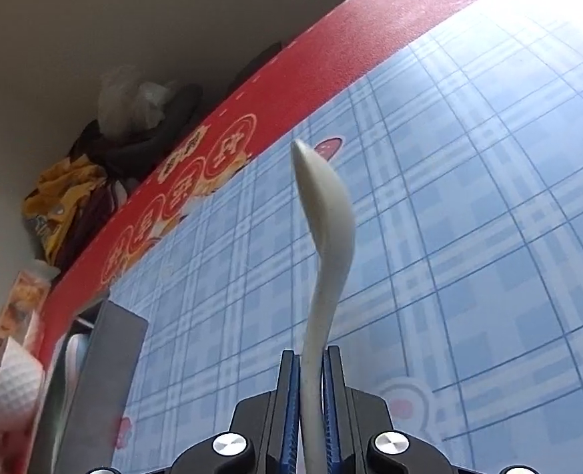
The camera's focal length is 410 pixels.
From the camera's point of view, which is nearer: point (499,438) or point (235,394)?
Point (499,438).

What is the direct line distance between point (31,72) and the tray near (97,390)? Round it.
~1.32m.

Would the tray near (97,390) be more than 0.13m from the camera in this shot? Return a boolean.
True

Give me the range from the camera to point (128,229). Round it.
~0.50m.

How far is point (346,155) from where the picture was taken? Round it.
~0.22m.

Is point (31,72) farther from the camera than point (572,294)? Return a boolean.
True

